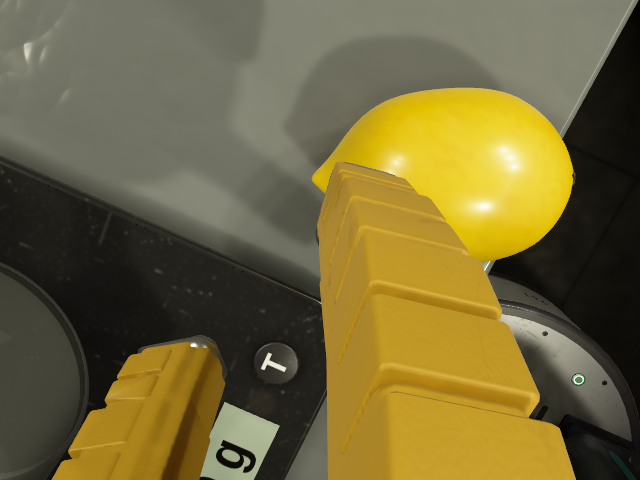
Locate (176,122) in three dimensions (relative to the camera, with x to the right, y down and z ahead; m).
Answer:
(-0.056, -0.045, 0.217)

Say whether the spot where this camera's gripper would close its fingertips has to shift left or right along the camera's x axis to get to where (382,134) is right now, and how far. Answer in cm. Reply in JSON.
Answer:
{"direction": "right", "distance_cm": 2.0}

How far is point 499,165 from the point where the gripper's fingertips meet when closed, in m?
0.073

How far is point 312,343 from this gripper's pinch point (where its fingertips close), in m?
0.078

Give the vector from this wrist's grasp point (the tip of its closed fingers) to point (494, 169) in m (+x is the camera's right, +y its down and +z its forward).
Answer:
(0.051, -0.045, 0.020)

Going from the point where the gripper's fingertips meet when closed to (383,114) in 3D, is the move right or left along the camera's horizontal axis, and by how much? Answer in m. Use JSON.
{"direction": "right", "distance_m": 0.021}

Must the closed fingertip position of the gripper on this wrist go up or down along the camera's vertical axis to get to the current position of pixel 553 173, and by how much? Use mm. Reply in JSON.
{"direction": "up", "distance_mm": 45}

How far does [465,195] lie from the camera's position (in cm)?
16.0

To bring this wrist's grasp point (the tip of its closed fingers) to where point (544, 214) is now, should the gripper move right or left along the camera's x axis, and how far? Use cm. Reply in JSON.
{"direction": "right", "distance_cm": 6.8}

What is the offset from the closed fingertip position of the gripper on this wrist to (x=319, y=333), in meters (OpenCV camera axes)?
(0.001, 0.011, 0.075)

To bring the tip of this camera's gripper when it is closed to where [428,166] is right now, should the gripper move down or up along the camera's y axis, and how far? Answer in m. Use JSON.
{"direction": "up", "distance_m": 0.046}

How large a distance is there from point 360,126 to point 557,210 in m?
0.066

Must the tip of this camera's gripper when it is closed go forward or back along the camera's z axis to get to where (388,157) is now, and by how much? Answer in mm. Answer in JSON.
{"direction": "forward", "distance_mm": 26}

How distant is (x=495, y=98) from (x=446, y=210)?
0.128 ft

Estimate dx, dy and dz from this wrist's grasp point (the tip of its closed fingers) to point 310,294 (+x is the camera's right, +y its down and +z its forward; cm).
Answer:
(-0.2, -0.4, 7.4)

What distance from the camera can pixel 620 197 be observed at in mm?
1079

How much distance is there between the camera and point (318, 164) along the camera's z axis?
0.714ft

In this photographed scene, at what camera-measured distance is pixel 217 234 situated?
0.742ft

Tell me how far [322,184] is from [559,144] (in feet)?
0.245

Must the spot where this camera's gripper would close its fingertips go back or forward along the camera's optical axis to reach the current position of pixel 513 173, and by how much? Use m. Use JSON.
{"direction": "forward", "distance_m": 0.021}
